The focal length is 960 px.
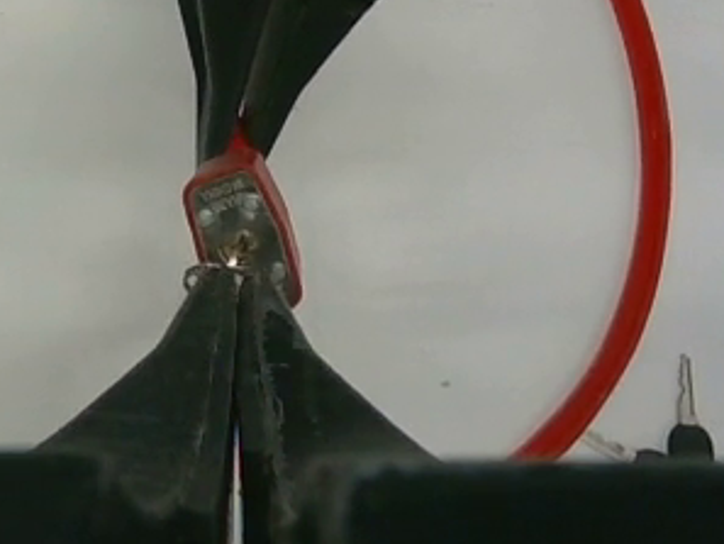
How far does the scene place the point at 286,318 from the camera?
0.401 feet

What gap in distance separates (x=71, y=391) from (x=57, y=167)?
8.3 cm

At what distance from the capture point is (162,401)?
0.306ft

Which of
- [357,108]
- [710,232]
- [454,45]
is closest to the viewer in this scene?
[357,108]

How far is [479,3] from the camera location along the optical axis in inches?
17.37

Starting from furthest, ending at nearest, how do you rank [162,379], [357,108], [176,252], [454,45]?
[454,45]
[357,108]
[176,252]
[162,379]

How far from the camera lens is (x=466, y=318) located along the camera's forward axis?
41.5cm

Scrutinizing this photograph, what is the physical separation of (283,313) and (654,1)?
0.423 m

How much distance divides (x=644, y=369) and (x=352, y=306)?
0.481ft

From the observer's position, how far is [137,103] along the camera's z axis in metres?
0.362

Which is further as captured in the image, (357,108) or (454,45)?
(454,45)

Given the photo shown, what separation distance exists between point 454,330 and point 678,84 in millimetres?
184

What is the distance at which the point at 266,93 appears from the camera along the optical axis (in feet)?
0.781

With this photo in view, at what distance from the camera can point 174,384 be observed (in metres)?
0.098

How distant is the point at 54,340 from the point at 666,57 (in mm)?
329

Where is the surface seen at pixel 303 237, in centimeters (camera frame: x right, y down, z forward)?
(-2.4, -1.4, 38.6)

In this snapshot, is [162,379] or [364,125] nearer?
[162,379]

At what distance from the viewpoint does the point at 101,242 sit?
349mm

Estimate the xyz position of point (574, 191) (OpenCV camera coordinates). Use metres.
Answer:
(0.096, -0.038, 0.450)

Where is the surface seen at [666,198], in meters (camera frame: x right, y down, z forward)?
(0.140, -0.035, 0.461)

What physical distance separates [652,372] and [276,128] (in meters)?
0.267

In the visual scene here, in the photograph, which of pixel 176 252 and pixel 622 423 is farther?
pixel 622 423

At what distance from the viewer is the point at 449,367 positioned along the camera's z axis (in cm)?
40.8
